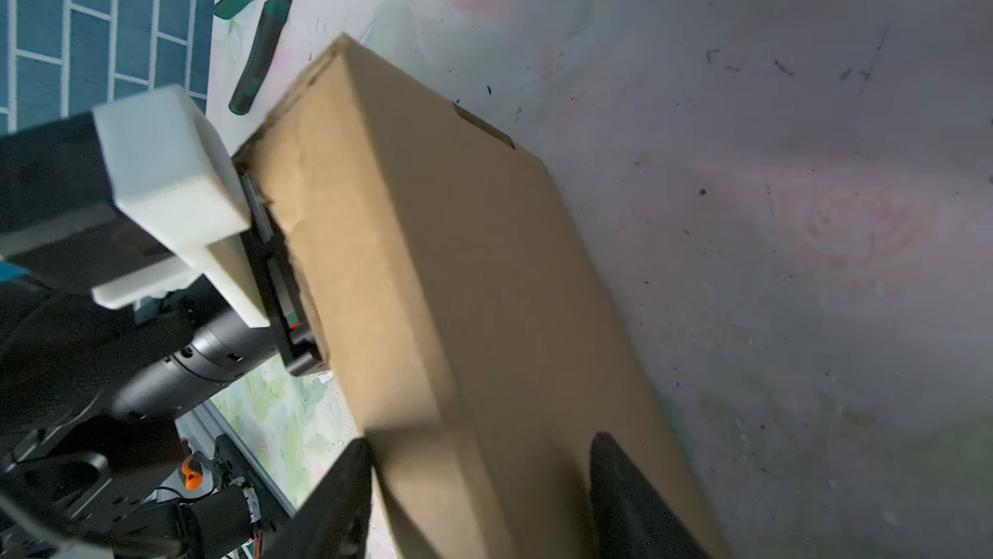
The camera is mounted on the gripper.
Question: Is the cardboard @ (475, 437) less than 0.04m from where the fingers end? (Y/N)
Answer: Y

